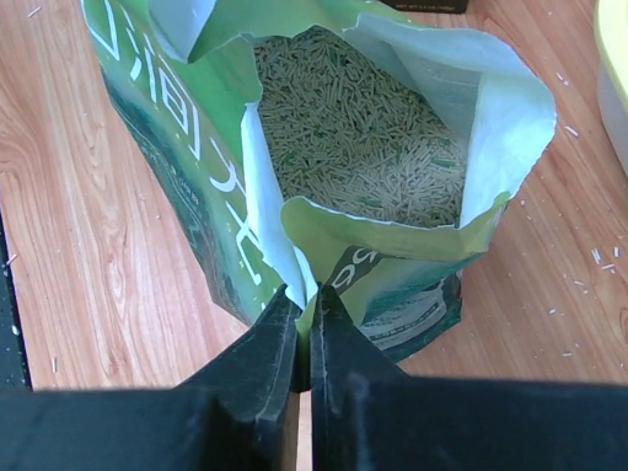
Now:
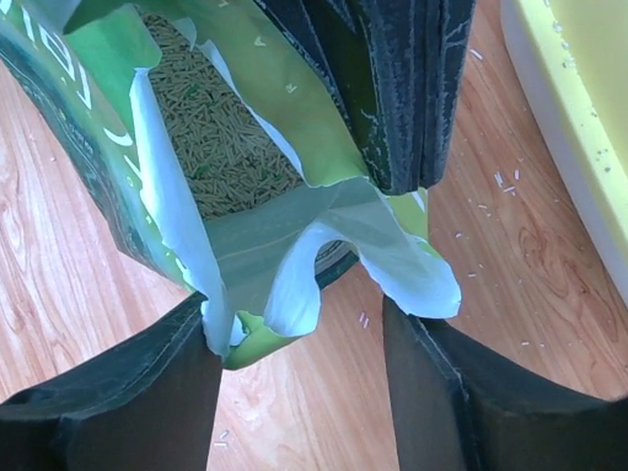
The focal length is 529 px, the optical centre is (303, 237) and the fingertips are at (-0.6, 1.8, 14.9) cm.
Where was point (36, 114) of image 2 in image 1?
[148, 175]
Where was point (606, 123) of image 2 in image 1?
out of view
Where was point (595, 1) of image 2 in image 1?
out of view
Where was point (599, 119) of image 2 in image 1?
out of view
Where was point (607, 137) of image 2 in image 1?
out of view
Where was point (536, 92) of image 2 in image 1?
out of view
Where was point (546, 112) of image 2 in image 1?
out of view
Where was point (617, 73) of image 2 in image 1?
out of view
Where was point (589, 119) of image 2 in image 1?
out of view
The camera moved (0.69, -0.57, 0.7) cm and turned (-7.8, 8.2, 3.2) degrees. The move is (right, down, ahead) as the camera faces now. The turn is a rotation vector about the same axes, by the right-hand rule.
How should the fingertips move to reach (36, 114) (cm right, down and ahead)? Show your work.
In image 1: (148, 175)
Lens distortion: small, but there's too little parallax to triangulate reliably
Estimated depth ≈ 33.7 cm
Right of the camera = (x − centre x) × depth / focal length = (36 − 303) × 33.7 / 529 = -17.0 cm
Down from the camera = (y − centre y) × depth / focal length = (114 − 237) × 33.7 / 529 = -7.8 cm
From the fingertips = (right, down, depth) − fingertips = (-17.0, -7.8, 33.7) − (-0.6, 1.8, 14.9) = (-16.4, -9.6, 18.8) cm
Would the fingertips close on that exact spot? no
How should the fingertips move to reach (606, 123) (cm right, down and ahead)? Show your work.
In image 1: out of view, so can't triangulate
Estimated depth ≈ 23.0 cm
Right of the camera = (x − centre x) × depth / focal length = (606 − 303) × 23.0 / 529 = 13.2 cm
Down from the camera = (y − centre y) × depth / focal length = (123 − 237) × 23.0 / 529 = -5.0 cm
From the fingertips = (right, down, depth) − fingertips = (13.2, -5.0, 23.0) − (-0.6, 1.8, 14.9) = (13.8, -6.8, 8.1) cm
Would the fingertips close on that exact spot? no
